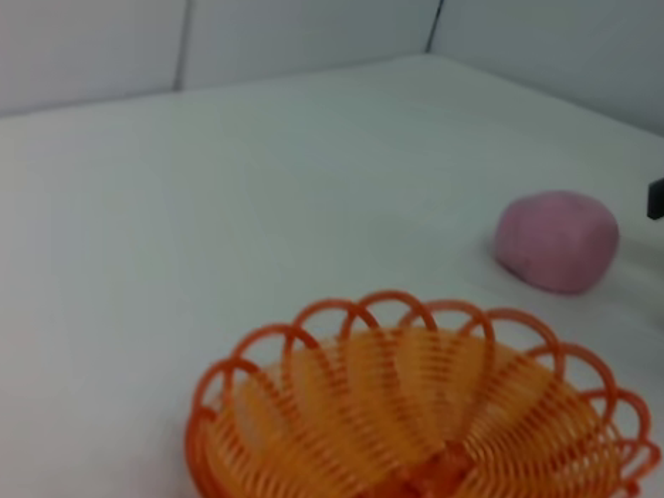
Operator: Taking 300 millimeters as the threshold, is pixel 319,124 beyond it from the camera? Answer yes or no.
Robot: yes
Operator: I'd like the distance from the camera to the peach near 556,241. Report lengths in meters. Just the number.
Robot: 0.459
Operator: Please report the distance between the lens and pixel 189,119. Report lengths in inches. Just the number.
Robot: 23.0
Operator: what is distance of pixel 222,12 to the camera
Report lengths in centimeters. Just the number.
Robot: 62.8
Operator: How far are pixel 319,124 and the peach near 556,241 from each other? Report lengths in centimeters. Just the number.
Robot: 23.7
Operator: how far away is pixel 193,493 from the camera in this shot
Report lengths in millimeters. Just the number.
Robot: 282
